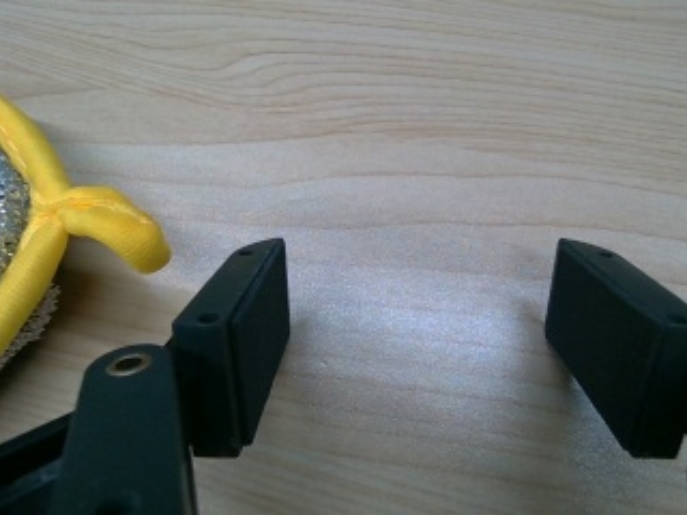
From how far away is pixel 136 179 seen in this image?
5.26 inches

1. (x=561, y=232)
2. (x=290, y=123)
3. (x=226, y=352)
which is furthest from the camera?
(x=290, y=123)

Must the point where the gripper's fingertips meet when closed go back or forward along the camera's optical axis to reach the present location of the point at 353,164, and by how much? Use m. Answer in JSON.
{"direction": "forward", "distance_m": 0.020}

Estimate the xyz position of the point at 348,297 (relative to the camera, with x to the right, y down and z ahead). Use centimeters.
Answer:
(0.2, 1.0, 11.3)

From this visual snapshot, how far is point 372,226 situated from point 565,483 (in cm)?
7.3

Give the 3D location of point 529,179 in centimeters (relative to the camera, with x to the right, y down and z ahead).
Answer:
(5.2, -2.2, 12.5)

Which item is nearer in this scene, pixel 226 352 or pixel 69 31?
pixel 226 352

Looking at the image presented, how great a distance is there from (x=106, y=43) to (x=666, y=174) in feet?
0.593

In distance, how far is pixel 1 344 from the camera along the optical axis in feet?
0.289

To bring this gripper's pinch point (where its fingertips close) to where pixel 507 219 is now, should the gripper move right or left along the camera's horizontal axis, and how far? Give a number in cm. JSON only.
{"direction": "right", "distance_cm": 2.5}

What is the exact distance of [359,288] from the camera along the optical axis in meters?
0.114

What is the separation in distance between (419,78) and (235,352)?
0.369ft

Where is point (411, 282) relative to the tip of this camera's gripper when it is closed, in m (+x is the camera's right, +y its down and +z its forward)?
(-0.001, 0.000, 0.002)

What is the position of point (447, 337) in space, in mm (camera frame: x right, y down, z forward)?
(24, 19, 106)

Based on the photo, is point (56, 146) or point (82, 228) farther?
point (56, 146)

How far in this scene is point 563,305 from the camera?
8.5 centimetres

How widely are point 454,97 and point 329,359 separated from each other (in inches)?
3.49

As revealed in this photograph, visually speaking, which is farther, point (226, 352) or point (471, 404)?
point (471, 404)

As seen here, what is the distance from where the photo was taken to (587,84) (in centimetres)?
14.1

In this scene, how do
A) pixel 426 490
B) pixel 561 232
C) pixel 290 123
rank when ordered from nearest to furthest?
1. pixel 426 490
2. pixel 561 232
3. pixel 290 123

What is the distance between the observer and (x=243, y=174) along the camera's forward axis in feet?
0.433

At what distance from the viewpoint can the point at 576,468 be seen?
92 mm

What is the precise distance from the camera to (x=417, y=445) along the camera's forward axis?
96 mm

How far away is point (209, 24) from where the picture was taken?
0.164 metres

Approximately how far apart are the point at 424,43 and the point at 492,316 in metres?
0.097

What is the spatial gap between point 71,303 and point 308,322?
0.058 meters

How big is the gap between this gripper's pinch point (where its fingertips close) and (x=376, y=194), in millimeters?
29
